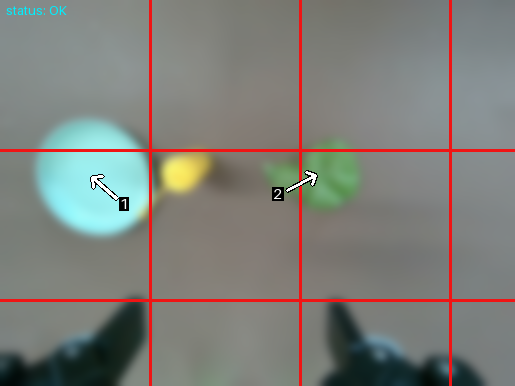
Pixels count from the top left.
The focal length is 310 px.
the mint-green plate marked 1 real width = 19.4 centimetres
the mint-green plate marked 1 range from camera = 54.7 centimetres
